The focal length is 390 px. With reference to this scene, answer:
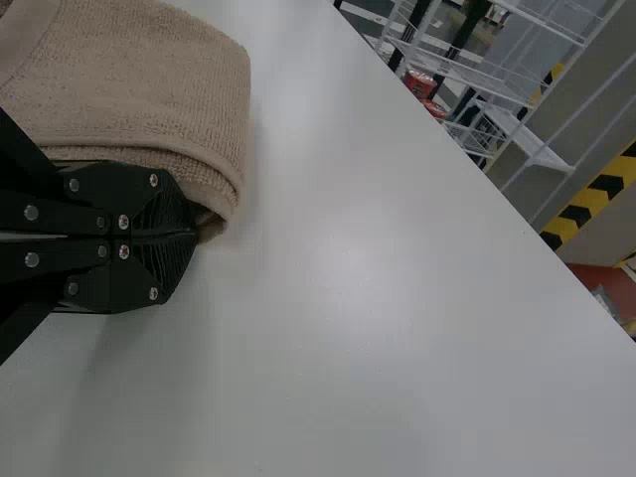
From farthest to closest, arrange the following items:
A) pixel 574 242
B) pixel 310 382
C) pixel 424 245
pixel 574 242, pixel 424 245, pixel 310 382

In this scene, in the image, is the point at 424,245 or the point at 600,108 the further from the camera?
the point at 600,108

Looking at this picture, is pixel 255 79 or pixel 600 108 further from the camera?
pixel 600 108

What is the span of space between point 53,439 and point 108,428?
0.01 m

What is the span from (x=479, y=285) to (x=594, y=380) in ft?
0.28

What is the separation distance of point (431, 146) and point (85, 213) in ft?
1.18

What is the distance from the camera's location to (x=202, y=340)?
16.4 centimetres

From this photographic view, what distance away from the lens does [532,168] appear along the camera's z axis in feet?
6.79

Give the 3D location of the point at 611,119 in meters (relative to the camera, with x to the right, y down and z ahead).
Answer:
(1.310, -0.529, 1.756)

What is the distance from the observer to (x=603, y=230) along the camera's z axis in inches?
79.85

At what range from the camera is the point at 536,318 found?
260mm

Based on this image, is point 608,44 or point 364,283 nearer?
point 364,283

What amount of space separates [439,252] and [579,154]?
2.02m

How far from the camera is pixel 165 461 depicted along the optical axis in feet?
0.42

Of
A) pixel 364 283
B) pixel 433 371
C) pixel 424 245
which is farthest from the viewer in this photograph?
pixel 424 245

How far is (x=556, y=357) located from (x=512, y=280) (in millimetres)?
61

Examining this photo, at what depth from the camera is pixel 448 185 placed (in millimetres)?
358

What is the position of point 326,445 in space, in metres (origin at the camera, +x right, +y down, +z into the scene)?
(0.002, 0.082, 0.151)

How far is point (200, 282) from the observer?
0.604 ft

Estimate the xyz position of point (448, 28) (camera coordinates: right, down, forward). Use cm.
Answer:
(183.7, -303.4, 565.1)

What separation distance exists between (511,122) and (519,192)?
38.9 centimetres

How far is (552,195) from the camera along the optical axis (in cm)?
198.7

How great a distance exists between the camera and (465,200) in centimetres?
35.0
